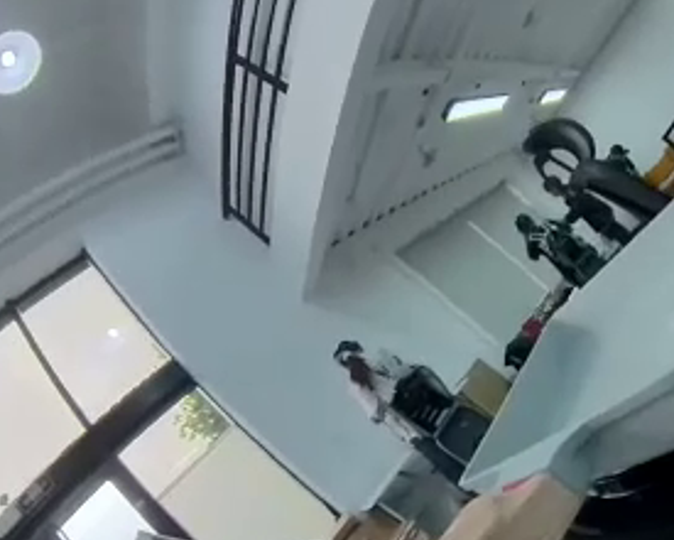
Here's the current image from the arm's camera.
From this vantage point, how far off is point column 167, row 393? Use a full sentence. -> From the viewpoint of this photo, point column 167, row 393 is 3.05 m away.
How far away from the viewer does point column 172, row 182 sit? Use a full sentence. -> The scene depth at point column 172, row 182 is 4.26 m.
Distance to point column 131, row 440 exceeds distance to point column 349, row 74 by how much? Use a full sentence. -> The distance from the camera to point column 131, row 440 exceeds that to point column 349, row 74 by 0.65 m.
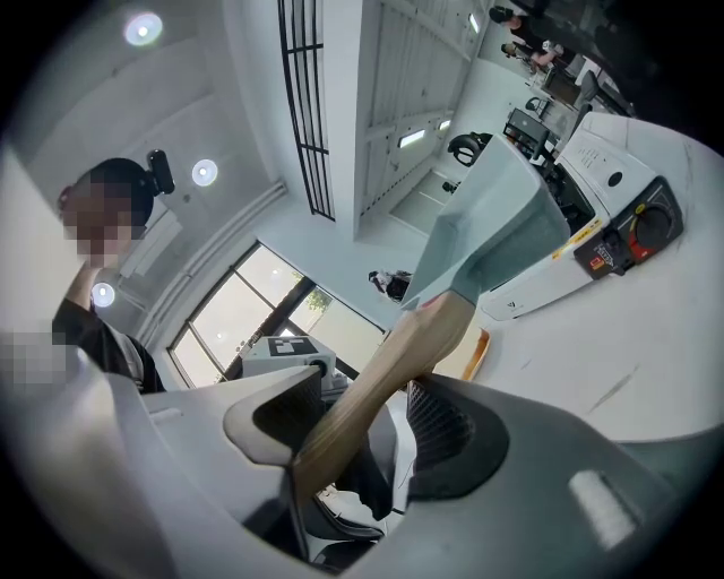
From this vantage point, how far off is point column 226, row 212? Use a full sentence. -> From the viewpoint of this photo, point column 226, row 212 is 3.00 m away.
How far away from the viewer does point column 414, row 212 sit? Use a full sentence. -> The scene depth at point column 414, row 212 is 4.08 m.
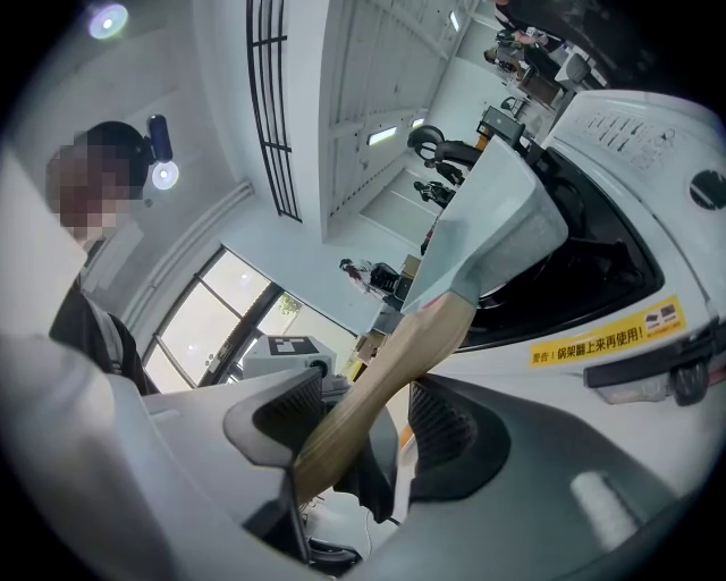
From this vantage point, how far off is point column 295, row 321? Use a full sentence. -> From the viewpoint of this photo, point column 295, row 321 is 2.98 m away.
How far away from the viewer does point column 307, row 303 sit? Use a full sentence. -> The scene depth at point column 307, row 303 is 2.98 m.
